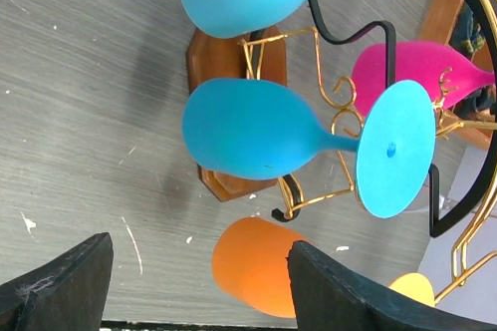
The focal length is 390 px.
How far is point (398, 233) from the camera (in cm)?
74.6
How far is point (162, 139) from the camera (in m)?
0.44
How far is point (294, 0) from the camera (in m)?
0.27
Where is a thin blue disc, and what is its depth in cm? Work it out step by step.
Pixel: (396, 148)
Opposite edges: (380, 216), (412, 80)
Span in pixels = sqrt((412 - 380)**2 + (216 - 80)**2) = 140 px
Physical span ~ 7.4 cm
Distance = focal length * physical span / span in pixels = 390 * 7.4 / 140 = 20.6 cm
